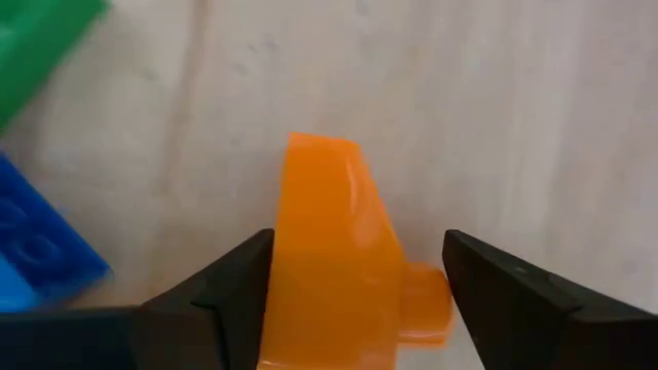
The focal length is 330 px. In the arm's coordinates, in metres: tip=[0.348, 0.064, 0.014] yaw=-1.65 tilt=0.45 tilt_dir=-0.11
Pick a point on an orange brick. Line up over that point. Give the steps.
Orange brick: at (334, 256)
Going straight down, the gripper lands at: (363, 244)
Gap right in the picture ≈ -0.010 m
Gap up in the picture ≈ -0.002 m
Picture right, in the arm's axes = (cos(yaw), sin(yaw)) = (cos(-1.65), sin(-1.65)) = (-0.079, -0.997)
Picture up, in the arm's axes = (-sin(yaw), cos(yaw)) = (0.997, -0.079)
Move = gap right × picture right + gap up × picture up = -0.010 × (-0.079, -0.997) + (-0.002) × (0.997, -0.079) = (-0.001, 0.010) m
Goal = tip + move = (0.348, 0.064) + (-0.001, 0.010) = (0.347, 0.074) m
Length of the move = √((-0.001)² + 0.010²) = 0.010 m
Lined up to begin with (within 0.02 m)? 0.010 < 0.02, so yes
